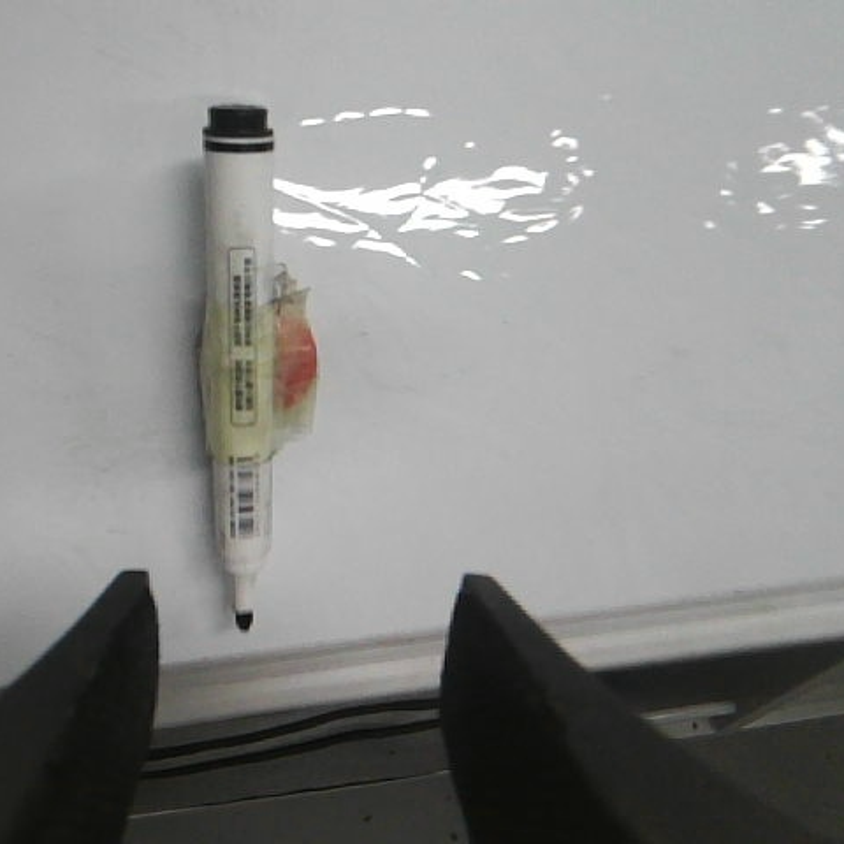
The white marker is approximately 1.7 centimeters in width.
